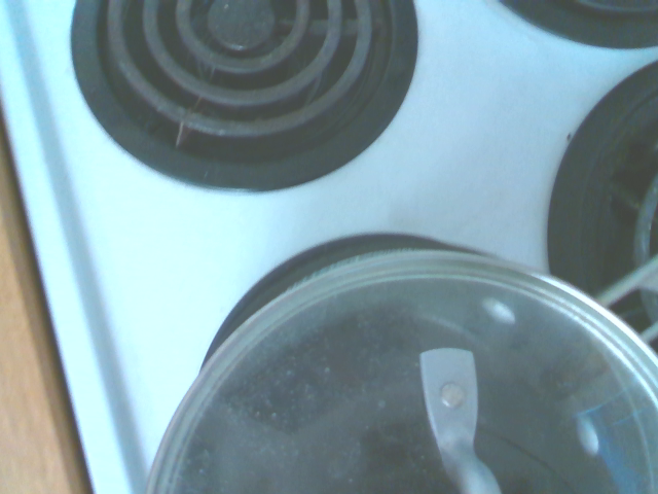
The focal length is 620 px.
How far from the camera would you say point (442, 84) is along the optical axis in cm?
34.5

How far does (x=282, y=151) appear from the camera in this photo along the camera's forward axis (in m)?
0.327

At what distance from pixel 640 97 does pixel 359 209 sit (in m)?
0.166

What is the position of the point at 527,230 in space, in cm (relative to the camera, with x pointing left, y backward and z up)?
(-10.4, -33.0, 0.6)

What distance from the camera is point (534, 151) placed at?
340mm

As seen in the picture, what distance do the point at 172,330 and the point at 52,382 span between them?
58 millimetres

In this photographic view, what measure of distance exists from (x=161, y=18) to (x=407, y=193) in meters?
0.161

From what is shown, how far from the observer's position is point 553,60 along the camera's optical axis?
1.153 feet

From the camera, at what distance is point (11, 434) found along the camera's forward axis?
288 millimetres

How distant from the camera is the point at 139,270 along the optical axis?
313 millimetres

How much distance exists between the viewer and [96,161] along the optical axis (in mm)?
322

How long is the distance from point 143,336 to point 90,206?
2.81 inches

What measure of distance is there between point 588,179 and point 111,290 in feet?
0.826

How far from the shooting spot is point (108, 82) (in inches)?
12.89

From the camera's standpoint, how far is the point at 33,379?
11.53 inches

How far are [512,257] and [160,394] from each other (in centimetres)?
19.0

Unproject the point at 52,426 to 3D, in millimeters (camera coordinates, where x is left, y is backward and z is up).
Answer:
(128, -291, -86)

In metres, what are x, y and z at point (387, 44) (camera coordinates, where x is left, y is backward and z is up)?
(-0.031, -0.344, 0.108)
